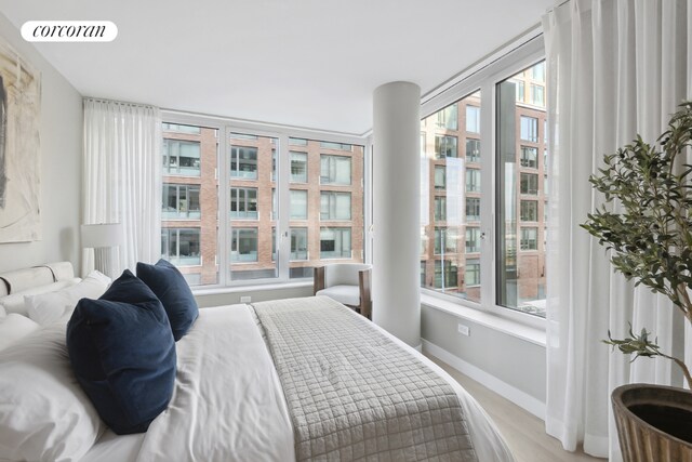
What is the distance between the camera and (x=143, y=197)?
140 inches

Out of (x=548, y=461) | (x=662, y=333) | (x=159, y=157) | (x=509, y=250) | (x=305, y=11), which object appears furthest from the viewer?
(x=159, y=157)

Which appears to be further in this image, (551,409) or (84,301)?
(551,409)

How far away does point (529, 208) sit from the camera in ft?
8.45

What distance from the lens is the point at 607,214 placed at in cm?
107

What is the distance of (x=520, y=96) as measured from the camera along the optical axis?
2643mm

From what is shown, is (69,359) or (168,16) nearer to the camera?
(69,359)

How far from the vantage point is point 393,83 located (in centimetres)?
304

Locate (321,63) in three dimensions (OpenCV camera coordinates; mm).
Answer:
(-208, -1431, 2682)

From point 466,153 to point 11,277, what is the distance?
3.61 m

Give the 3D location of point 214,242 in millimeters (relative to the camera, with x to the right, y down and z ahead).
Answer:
(-1715, 155, 4102)

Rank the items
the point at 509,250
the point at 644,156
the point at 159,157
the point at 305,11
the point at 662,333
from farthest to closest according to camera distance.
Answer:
the point at 159,157 > the point at 509,250 > the point at 305,11 > the point at 662,333 > the point at 644,156

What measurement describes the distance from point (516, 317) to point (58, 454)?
2.78 meters

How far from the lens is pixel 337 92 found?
128 inches

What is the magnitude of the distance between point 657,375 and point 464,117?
2.52 meters

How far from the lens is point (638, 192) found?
42.1 inches

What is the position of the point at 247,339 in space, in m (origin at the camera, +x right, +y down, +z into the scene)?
(-0.57, 0.62, 1.80)

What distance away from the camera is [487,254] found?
287 cm

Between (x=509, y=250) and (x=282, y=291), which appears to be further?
(x=282, y=291)

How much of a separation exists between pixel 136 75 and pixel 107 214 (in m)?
1.51

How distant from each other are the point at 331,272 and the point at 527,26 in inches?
126

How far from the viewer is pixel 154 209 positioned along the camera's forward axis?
3.61m

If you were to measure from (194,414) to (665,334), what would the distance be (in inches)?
79.3
